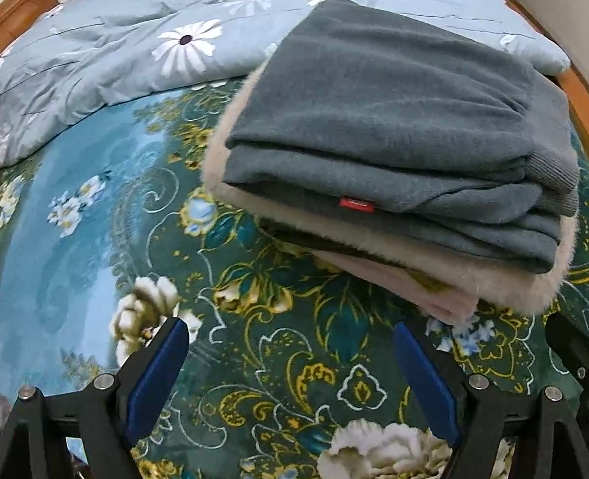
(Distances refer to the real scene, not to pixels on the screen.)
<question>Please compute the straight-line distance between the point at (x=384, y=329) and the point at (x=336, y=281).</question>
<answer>Approx. 8 cm</answer>
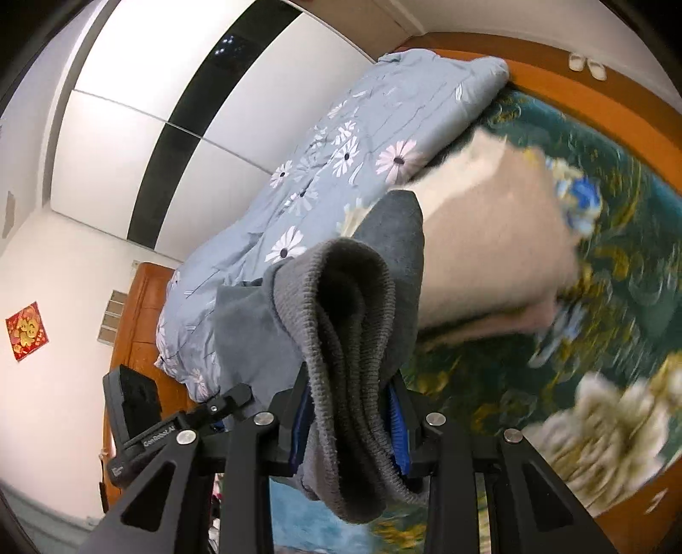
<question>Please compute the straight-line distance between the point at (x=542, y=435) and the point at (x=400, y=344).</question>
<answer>Approx. 34 cm</answer>
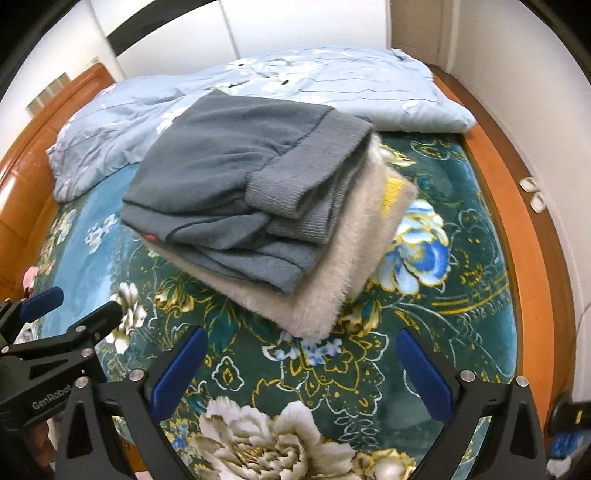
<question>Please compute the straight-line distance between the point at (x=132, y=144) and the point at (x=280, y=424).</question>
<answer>Approx. 95 cm</answer>
